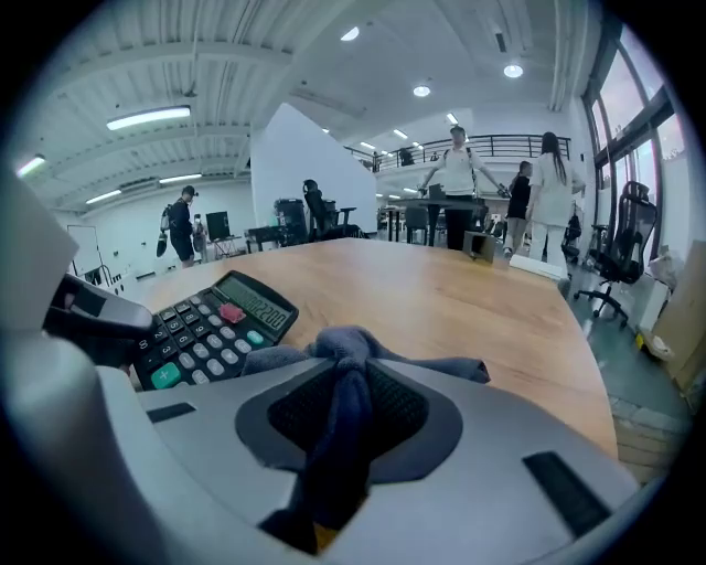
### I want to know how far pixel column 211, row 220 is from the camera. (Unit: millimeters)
2285 millimeters

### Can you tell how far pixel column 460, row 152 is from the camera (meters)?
1.425 meters

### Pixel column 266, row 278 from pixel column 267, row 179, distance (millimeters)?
3268 millimeters

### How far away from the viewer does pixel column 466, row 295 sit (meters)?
0.269 meters

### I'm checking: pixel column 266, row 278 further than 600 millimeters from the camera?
no

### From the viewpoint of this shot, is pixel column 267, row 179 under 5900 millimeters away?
yes

